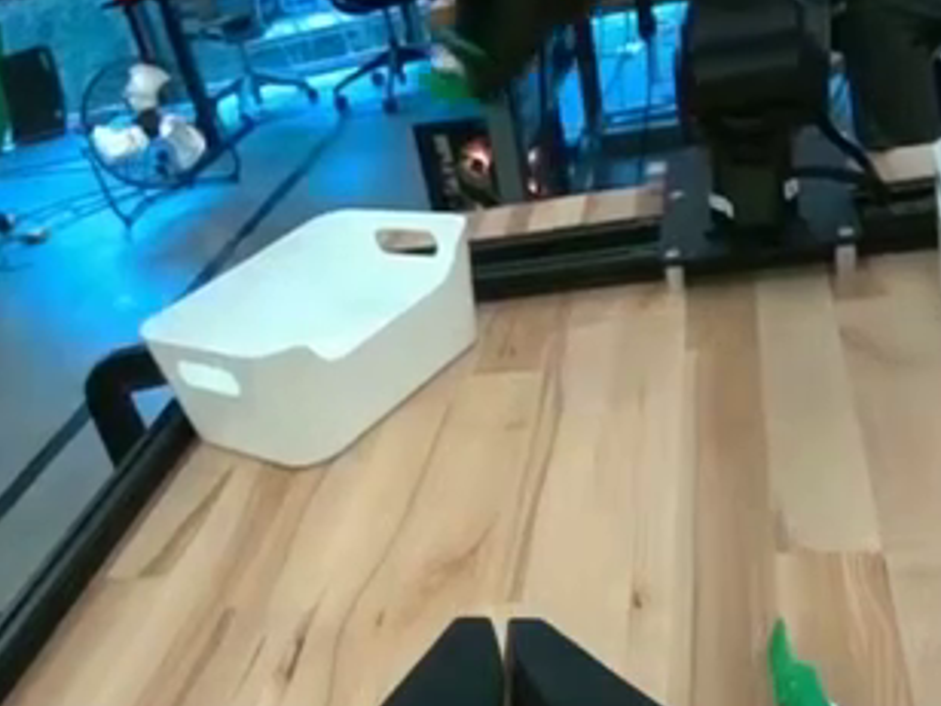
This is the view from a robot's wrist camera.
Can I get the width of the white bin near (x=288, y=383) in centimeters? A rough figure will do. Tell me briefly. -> The white bin near (x=288, y=383): about 21 centimetres.
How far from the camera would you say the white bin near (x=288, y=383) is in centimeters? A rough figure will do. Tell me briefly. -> Close to 56 centimetres.
